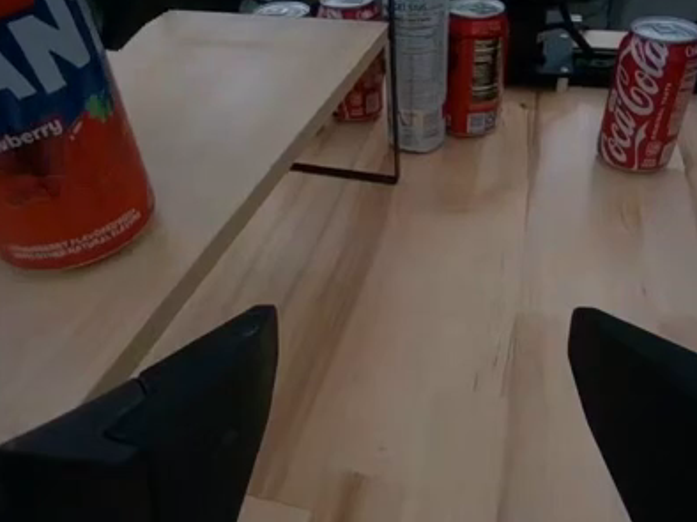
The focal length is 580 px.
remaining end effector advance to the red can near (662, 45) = 14.8 inches.
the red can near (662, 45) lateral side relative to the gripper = Right.
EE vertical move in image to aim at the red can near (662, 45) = Up.
